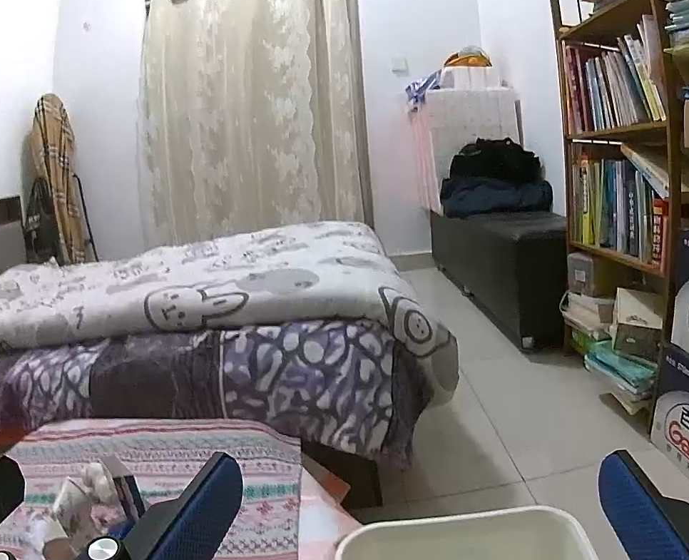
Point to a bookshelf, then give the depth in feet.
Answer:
(623,170), 3.0ft
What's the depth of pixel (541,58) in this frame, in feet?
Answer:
Roughly 5.6ft.
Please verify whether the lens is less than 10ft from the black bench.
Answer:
Yes.
